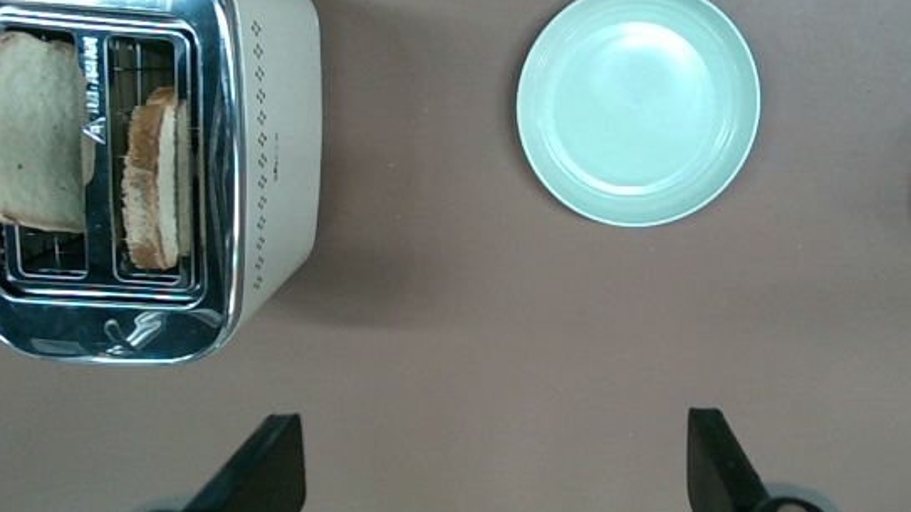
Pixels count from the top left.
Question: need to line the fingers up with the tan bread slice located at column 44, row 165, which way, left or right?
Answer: Left, as far as I can tell.

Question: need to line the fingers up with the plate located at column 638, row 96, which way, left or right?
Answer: Right, as far as I can tell.

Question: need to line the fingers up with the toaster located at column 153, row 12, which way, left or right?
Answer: Left, as far as I can tell.

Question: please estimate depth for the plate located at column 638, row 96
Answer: Somewhere near 54.1 centimeters.

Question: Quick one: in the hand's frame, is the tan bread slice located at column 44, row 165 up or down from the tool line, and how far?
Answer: Shift 5.3 centimeters up.

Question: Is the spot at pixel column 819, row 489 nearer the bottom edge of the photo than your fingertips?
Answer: Yes.

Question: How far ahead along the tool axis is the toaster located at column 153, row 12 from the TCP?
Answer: The toaster located at column 153, row 12: 19.2 centimeters.

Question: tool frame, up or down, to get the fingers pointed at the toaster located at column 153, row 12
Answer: Go up.

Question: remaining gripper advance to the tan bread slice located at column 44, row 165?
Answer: 19.5 centimeters from the fingertips.

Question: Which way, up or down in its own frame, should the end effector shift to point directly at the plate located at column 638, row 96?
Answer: Move the gripper up.

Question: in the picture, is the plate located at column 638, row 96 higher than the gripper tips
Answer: Yes.

